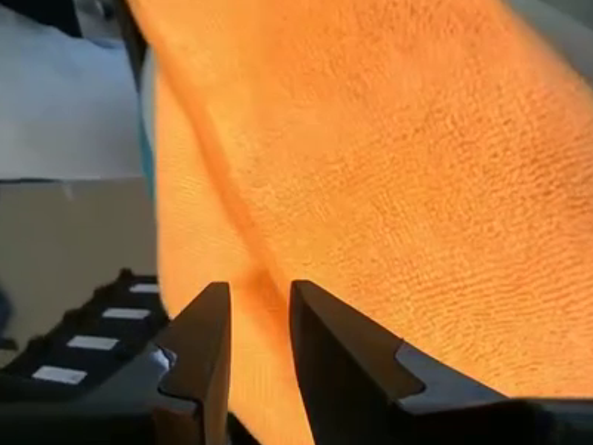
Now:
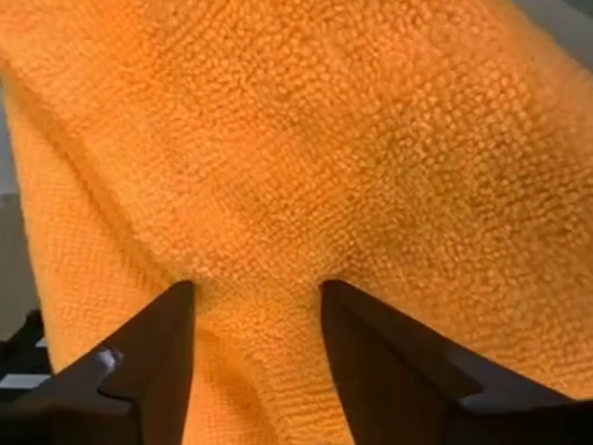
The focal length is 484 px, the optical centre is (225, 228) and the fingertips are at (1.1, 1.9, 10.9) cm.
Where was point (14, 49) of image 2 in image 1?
[169, 32]
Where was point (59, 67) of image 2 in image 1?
[198, 48]
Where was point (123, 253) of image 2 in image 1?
[220, 192]
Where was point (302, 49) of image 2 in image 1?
[372, 46]
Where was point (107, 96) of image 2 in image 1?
[227, 72]
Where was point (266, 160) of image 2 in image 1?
[333, 121]
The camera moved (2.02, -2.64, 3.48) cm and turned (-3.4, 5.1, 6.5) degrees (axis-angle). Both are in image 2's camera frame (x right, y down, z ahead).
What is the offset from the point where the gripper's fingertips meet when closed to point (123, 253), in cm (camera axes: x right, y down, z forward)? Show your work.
Same point in image 1: (220, 192)
Lens distortion: small
Without the rotation = (220, 192) rotated by (3.4, -5.1, -6.5) degrees = (171, 166)
Disparity in y = 166 − 253 = -87 px
Pixels from centre = 166 − 228 = -62 px
Depth = (focal length × move down − pixels from centre × move ahead) ÷ disparity = (484 × (-2.64) − (-62) × 3.48) ÷ (-87) = (-1277.76 − (-215.76)) ÷ (-87) = -1062 ÷ (-87) = 12.2 cm
Right of the camera = (x − centre x) × depth ÷ focal length = (123 − 225) × 12.2 ÷ 484 = -2.6 cm
Down from the camera = (y − centre y) × depth ÷ focal length = (253 − 228) × 12.2 ÷ 484 = 0.6 cm
Offset = (right, down, depth) − fingertips = (-2.6, 0.6, 12.2) − (1.1, 1.9, 10.9) = (-3.7, -1.3, 1.3) cm
If I closed now, would that point be between the fingertips? no
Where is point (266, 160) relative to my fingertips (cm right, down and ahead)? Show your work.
Same point in image 1: (333, 121)
Lens distortion: small
Without the rotation = (333, 121) rotated by (3.4, -5.1, -6.5) degrees = (276, 83)
Disparity in y = 83 − 160 = -77 px
Pixels from centre = 83 − 228 = -145 px
Depth = (focal length × move down − pixels from centre × move ahead) ÷ disparity = (484 × (-2.64) − (-145) × 3.48) ÷ (-77) = (-1277.76 − (-504.6)) ÷ (-77) = -773.16 ÷ (-77) = 10.0 cm
Right of the camera = (x − centre x) × depth ÷ focal length = (266 − 225) × 10.0 ÷ 484 = 0.8 cm
Down from the camera = (y − centre y) × depth ÷ focal length = (160 − 228) × 10.0 ÷ 484 = -1.4 cm
Offset = (right, down, depth) − fingertips = (0.8, -1.4, 10.0) − (1.1, 1.9, 10.9) = (-0.3, -3.3, -0.9) cm
If I closed now, would that point be between the fingertips? no
